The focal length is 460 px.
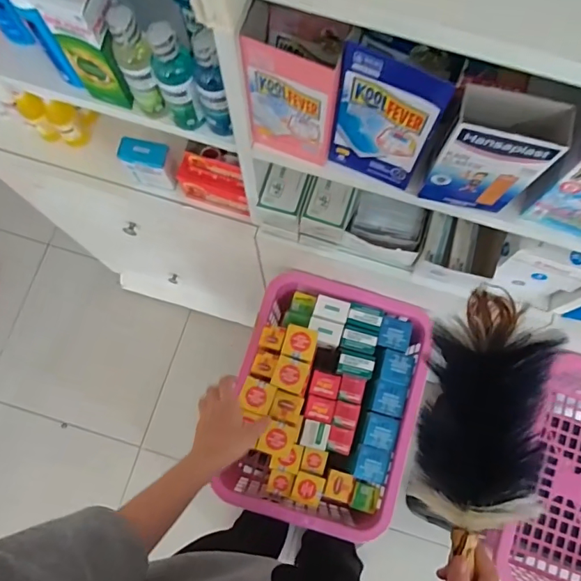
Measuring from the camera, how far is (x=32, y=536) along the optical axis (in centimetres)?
37.0

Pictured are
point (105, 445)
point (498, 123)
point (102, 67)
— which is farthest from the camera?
point (105, 445)

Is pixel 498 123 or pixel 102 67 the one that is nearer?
pixel 498 123

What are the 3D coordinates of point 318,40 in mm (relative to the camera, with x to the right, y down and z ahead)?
(28, -234, 464)

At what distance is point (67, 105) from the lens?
73.2 centimetres

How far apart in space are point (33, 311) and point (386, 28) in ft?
4.446

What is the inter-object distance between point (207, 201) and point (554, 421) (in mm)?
785

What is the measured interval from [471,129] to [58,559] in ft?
1.612

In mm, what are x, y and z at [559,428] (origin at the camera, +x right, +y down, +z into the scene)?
(538, 277, 882)

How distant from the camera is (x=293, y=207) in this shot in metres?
0.661

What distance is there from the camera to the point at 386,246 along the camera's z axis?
2.266 ft

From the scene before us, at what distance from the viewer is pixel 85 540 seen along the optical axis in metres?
0.361

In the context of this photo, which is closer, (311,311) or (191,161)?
(191,161)

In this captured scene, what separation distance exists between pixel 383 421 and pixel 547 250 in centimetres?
36.7

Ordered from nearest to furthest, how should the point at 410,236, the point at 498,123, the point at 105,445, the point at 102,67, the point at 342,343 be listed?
the point at 498,123
the point at 102,67
the point at 410,236
the point at 342,343
the point at 105,445

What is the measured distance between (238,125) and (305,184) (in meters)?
0.168

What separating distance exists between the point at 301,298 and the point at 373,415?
248 millimetres

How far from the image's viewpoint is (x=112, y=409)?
1374mm

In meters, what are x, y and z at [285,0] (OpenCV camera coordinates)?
(-0.003, -0.229, 0.395)

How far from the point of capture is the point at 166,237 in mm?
1204

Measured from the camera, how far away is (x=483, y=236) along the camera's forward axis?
0.748 m

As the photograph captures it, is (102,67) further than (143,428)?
No

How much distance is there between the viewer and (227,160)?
69.5 centimetres
